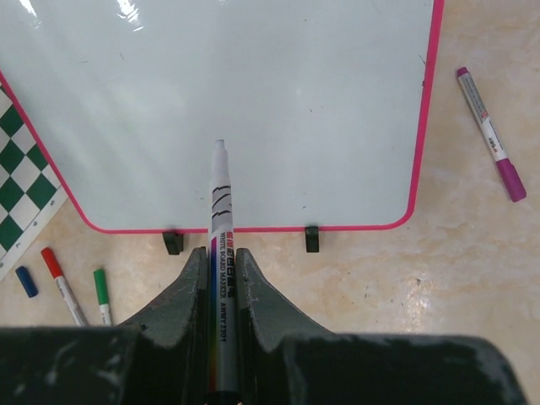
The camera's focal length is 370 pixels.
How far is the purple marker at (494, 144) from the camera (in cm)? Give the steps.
Physical span ≈ 14.1 cm
Endpoints: (459, 68), (520, 199)
Span in the image = √((520 - 459)² + (199 - 68)²) = 145 px
Depth = focal length × physical span / span in the image = 370 × 14.1 / 145 = 36.0 cm
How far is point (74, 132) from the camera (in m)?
0.341
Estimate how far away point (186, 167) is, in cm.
34.6
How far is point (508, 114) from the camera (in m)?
0.355
